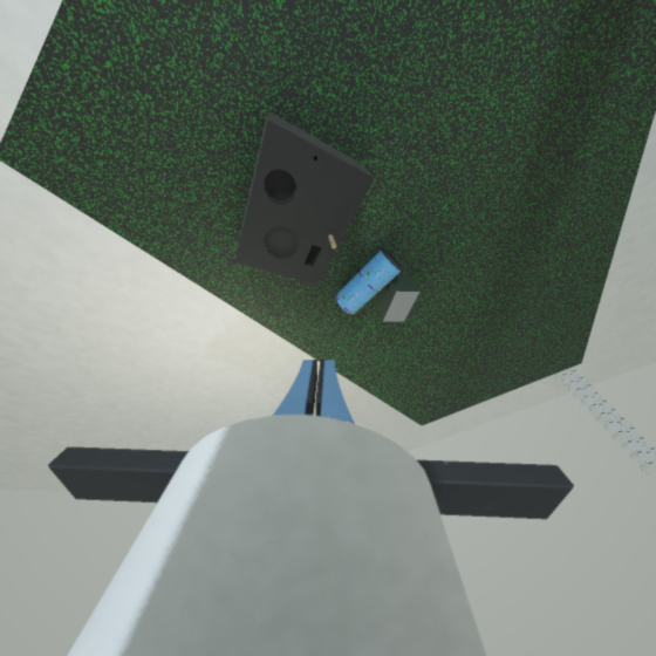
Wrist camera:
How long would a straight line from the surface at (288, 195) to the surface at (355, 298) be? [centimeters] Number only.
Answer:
21.7
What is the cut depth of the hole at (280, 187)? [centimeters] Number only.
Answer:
1.4
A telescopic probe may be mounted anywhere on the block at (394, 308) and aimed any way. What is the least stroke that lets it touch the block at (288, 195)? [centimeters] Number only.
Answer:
15.3
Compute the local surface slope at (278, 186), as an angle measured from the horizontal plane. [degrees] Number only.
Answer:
0
